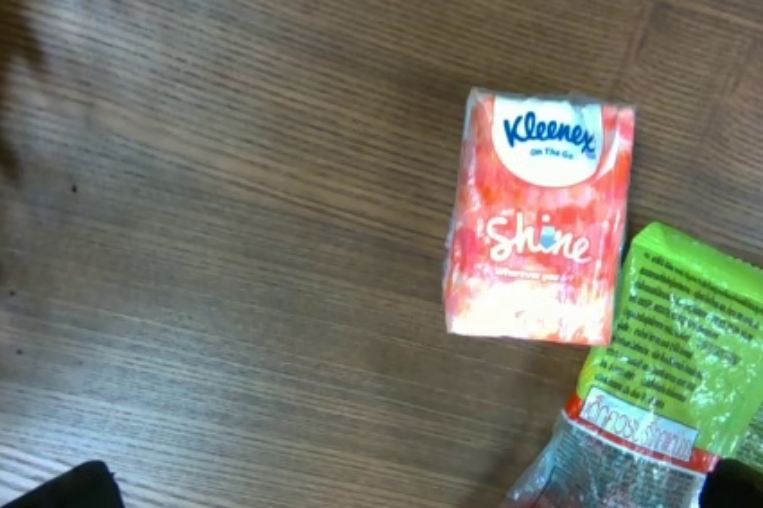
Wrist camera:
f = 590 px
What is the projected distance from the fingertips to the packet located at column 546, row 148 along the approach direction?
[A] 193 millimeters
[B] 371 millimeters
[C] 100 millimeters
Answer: C
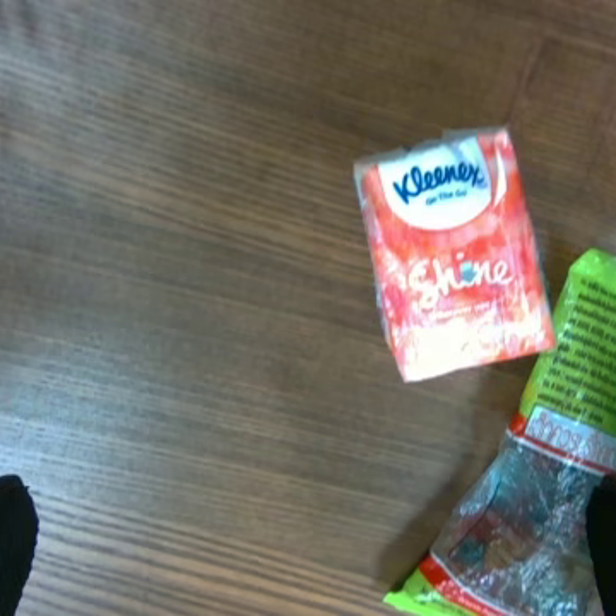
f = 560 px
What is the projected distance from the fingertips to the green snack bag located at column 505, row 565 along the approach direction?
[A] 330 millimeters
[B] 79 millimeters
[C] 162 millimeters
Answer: B
